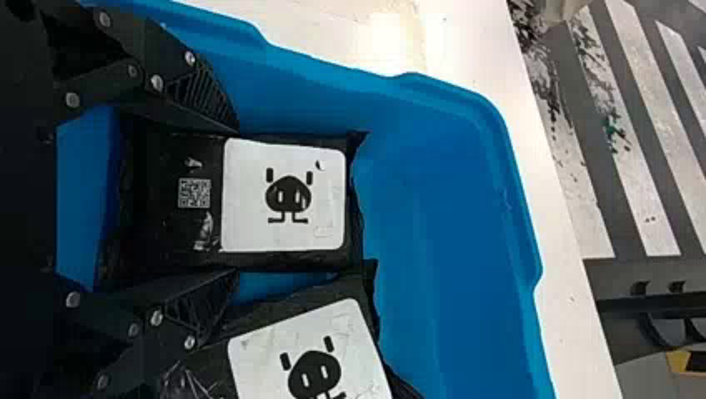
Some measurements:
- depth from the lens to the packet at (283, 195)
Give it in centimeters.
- ~19.1 cm
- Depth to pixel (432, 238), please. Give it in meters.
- ~0.253 m
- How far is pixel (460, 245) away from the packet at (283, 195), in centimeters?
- ~12.0 cm
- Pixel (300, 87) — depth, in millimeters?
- ~190 mm
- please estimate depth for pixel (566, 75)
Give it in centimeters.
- ~217.1 cm
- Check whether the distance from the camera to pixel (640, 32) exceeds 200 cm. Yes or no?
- yes
